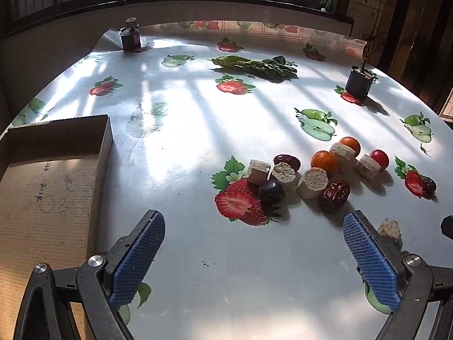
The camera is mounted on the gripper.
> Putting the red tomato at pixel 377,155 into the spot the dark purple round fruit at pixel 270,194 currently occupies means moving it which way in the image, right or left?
left
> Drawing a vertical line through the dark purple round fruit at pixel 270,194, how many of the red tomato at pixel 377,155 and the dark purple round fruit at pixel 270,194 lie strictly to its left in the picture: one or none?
none
